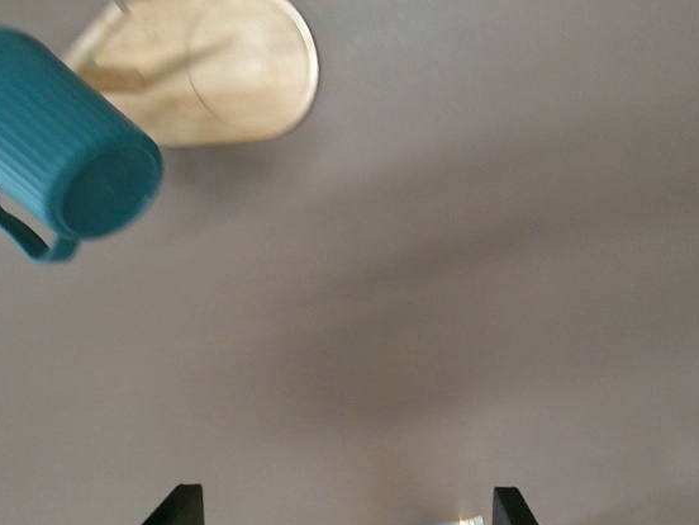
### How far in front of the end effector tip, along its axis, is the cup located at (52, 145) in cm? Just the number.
9.4

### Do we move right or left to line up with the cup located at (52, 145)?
left

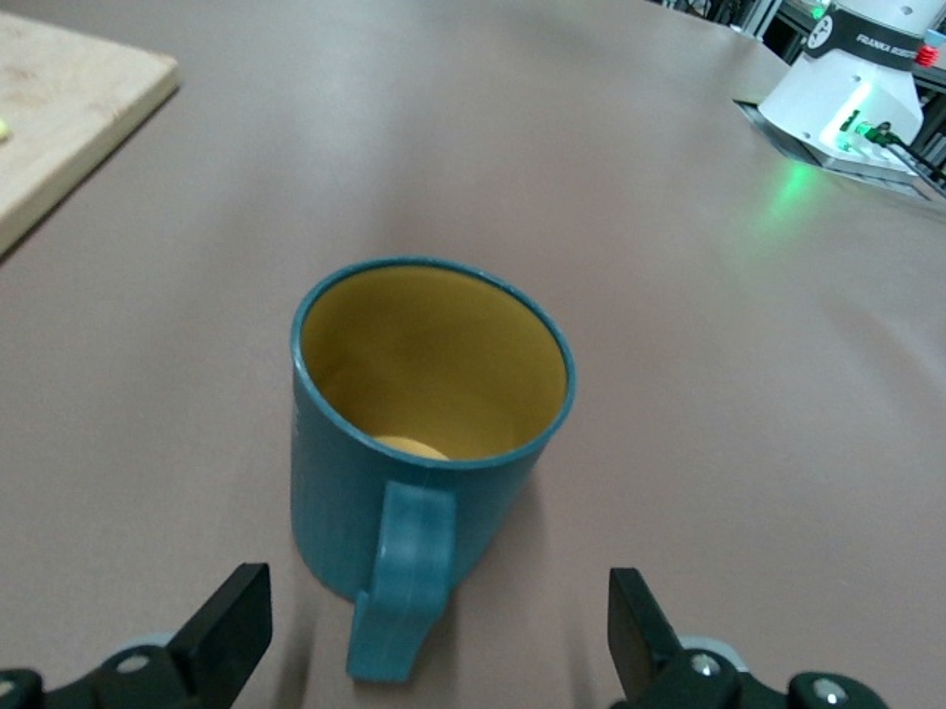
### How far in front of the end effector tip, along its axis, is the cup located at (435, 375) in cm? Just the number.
5.8

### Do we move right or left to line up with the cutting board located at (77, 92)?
left

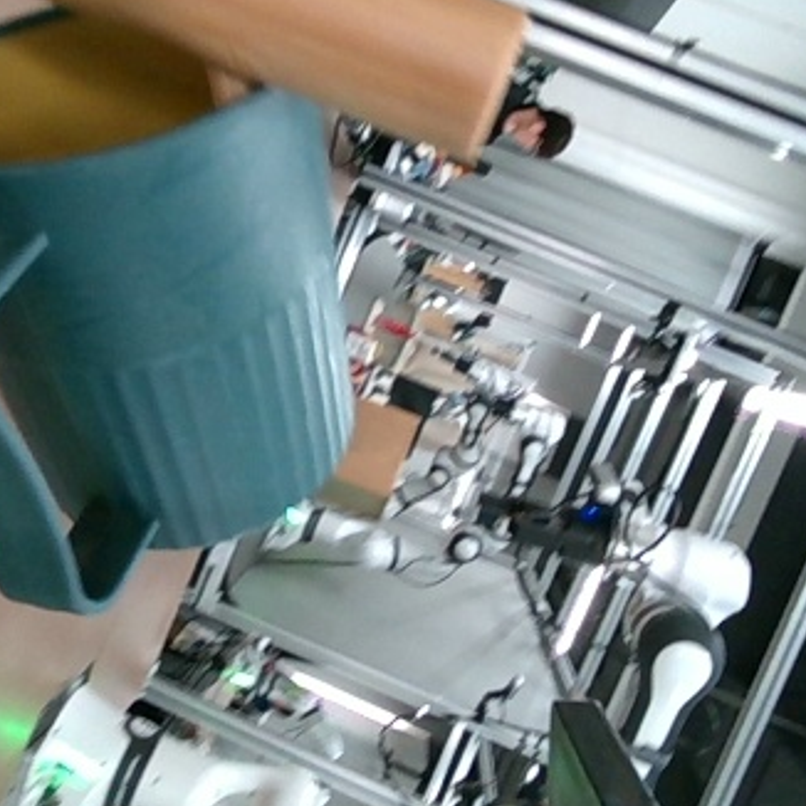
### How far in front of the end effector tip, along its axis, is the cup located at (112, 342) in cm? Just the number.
1.0

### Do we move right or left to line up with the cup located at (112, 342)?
left

